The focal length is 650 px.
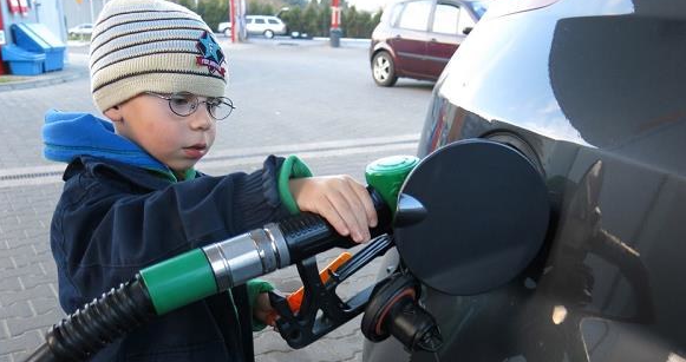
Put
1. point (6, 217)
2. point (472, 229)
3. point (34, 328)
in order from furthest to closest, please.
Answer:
point (6, 217)
point (34, 328)
point (472, 229)

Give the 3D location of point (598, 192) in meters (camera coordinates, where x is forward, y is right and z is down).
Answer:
(0.93, 0.36, 0.02)

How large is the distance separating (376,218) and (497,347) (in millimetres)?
338

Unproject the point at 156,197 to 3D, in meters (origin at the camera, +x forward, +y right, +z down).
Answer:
(1.00, -0.29, 0.03)

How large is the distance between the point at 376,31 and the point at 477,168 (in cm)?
1214

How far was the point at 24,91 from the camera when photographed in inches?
433

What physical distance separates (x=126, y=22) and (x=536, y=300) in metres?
0.98

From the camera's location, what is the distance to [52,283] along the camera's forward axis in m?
3.71

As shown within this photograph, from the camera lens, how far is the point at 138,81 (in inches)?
51.0

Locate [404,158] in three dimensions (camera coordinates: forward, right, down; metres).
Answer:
(0.93, 0.09, -0.03)

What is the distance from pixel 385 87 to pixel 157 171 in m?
11.5

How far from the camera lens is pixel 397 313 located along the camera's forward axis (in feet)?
3.12

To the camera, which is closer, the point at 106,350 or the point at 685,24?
the point at 685,24

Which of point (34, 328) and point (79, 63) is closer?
point (34, 328)

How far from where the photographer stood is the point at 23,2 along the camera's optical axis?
500 inches

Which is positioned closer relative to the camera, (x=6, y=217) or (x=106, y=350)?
(x=106, y=350)

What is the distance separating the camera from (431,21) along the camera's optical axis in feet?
38.1

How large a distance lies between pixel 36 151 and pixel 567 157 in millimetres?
6639

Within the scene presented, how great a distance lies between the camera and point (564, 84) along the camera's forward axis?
103cm

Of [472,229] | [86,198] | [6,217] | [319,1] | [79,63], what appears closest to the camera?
[472,229]

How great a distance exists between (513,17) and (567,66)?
0.30 metres

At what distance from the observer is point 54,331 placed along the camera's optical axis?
2.67 ft

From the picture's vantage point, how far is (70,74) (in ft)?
42.5
